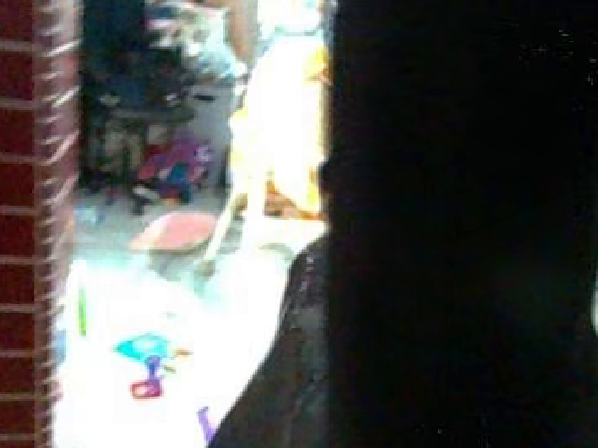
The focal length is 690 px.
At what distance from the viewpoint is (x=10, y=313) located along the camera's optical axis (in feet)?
2.38

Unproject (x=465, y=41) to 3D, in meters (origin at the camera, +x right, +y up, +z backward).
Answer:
(0.013, 0.014, -0.053)

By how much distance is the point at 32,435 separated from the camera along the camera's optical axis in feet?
2.50

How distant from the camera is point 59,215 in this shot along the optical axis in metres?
0.76

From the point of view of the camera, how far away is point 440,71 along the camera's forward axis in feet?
0.18

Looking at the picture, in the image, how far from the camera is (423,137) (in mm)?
57

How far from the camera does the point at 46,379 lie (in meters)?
0.75

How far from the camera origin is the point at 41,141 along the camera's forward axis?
68.4 cm

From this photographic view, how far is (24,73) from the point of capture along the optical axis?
0.66 m

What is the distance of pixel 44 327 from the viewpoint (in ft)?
2.41
